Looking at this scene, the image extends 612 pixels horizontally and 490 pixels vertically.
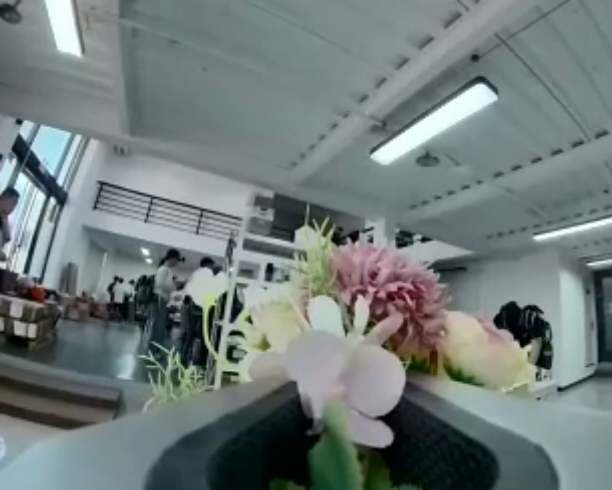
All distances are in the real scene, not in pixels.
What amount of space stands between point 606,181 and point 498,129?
193.1cm

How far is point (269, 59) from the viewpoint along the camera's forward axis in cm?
199.6

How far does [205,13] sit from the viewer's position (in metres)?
1.633

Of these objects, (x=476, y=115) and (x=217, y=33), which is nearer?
(x=217, y=33)

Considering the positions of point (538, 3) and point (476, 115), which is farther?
point (476, 115)

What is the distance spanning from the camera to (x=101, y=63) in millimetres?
2138

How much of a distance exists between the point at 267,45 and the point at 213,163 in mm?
1699

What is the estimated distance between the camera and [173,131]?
3.127 m

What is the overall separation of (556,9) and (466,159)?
186.1 cm

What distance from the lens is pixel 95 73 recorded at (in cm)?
226.5

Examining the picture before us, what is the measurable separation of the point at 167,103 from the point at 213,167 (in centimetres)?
88.9

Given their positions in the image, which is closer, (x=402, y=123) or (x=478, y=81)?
(x=478, y=81)

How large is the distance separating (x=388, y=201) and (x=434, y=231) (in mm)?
986

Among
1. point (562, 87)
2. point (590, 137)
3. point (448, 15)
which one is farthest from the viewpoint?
point (590, 137)

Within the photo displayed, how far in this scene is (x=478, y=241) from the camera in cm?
477.8

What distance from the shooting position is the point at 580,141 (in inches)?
82.97

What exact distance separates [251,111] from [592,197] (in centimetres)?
441.1

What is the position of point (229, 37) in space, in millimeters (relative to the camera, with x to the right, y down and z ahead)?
(-567, -1440, 1829)

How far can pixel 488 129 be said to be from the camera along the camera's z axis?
231.4 centimetres

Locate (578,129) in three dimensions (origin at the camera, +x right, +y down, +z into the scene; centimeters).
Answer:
(244.0, -101.2, 196.4)

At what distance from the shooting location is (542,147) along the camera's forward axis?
235.4cm

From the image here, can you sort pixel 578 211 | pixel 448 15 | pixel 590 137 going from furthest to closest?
1. pixel 578 211
2. pixel 590 137
3. pixel 448 15

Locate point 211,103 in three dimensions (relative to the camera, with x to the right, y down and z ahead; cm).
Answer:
(-89.6, -129.4, 259.1)
